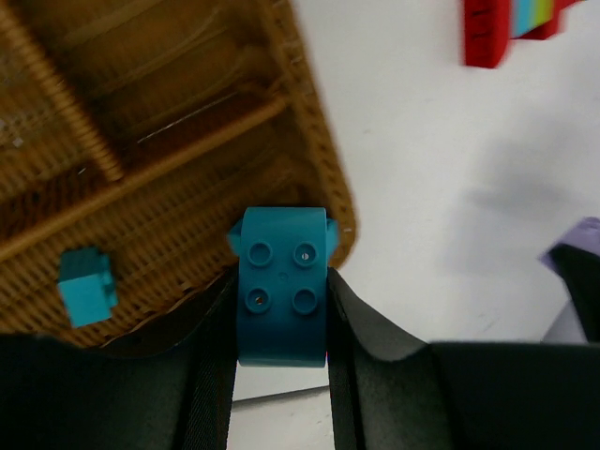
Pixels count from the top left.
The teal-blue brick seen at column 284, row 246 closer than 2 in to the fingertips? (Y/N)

Y

